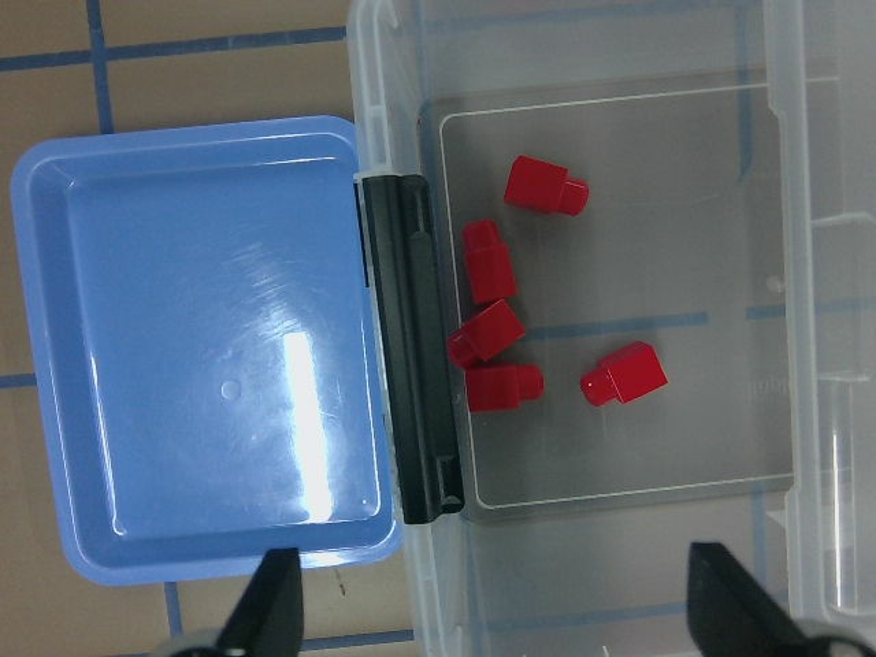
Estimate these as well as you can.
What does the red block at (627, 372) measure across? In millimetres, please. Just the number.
36

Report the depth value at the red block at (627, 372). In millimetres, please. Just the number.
465

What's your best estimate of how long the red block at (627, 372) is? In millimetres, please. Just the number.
59

